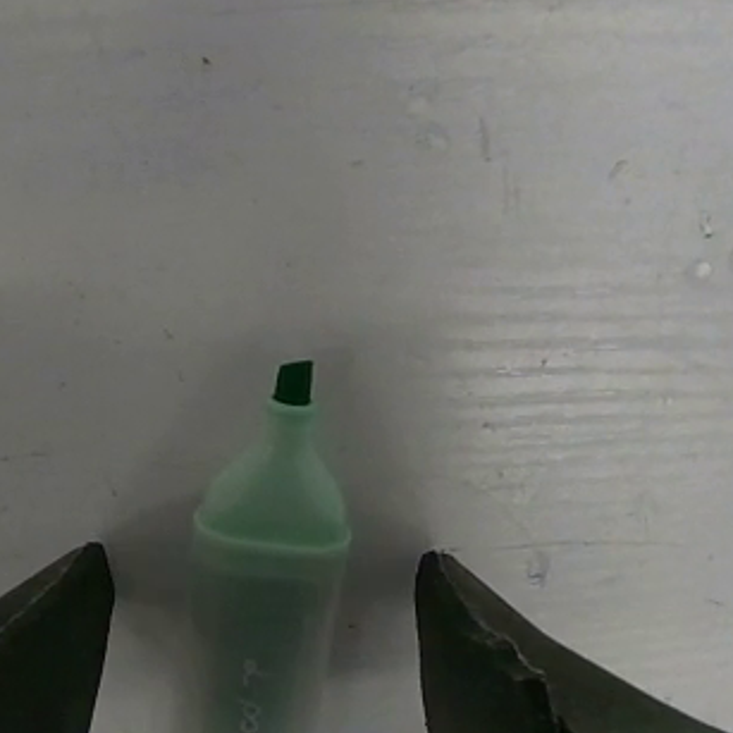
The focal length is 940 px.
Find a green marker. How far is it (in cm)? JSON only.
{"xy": [270, 519], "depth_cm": 14.1}
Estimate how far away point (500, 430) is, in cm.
14.3
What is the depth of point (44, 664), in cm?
11.6
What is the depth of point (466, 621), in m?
0.113
